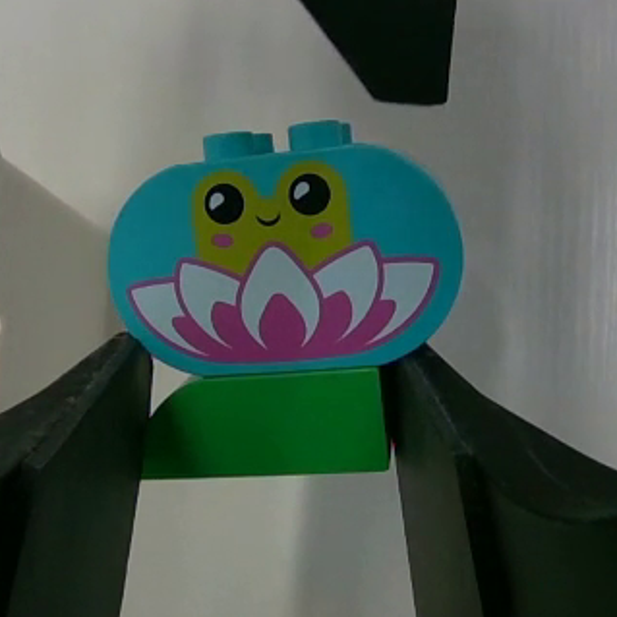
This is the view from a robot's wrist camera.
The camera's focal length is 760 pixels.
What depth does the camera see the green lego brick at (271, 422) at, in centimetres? 13.4 centimetres.
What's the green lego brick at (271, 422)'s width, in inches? 0.7 inches.
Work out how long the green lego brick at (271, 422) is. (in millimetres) 42 millimetres.
